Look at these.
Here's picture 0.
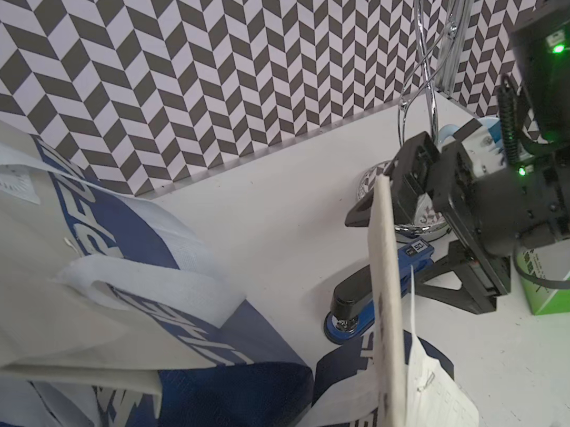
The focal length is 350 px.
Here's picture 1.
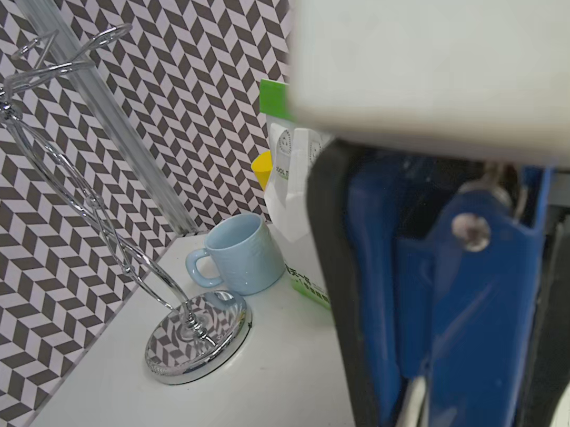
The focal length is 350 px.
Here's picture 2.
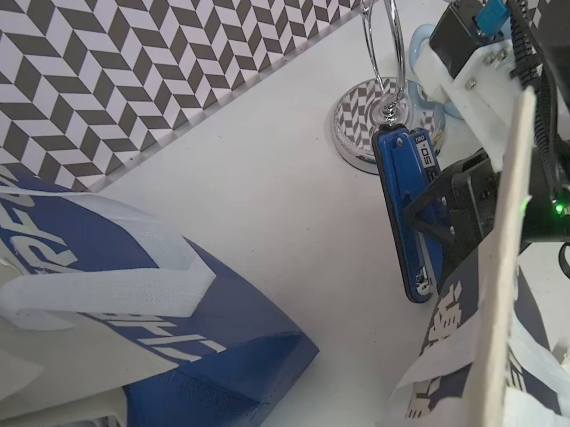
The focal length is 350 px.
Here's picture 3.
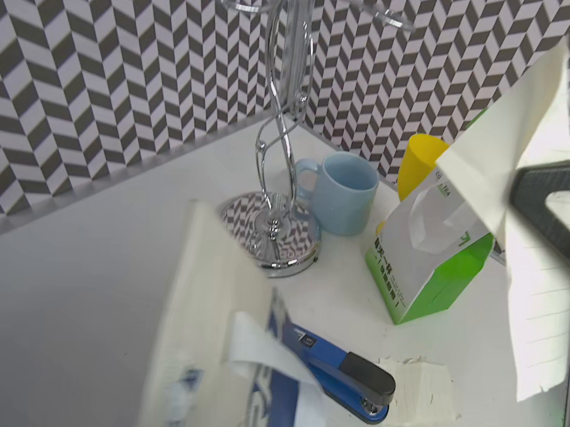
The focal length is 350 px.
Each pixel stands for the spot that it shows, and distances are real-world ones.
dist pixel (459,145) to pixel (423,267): 29 centimeters
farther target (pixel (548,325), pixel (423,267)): Pixel (423,267)
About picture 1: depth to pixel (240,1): 62 centimeters
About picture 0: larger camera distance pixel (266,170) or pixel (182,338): Pixel (266,170)
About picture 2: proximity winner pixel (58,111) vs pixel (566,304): Pixel (566,304)
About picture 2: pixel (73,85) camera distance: 47 centimeters
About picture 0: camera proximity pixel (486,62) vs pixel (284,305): Pixel (284,305)
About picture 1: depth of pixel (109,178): 75 centimeters
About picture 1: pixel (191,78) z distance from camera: 72 centimeters
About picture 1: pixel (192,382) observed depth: 49 centimeters
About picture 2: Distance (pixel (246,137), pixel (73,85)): 18 centimeters
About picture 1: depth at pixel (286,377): 43 centimeters
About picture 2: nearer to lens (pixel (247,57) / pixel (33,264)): Pixel (33,264)
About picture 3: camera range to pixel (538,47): 48 centimeters
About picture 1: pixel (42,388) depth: 58 centimeters
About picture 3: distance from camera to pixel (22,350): 42 centimeters
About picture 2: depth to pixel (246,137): 52 centimeters
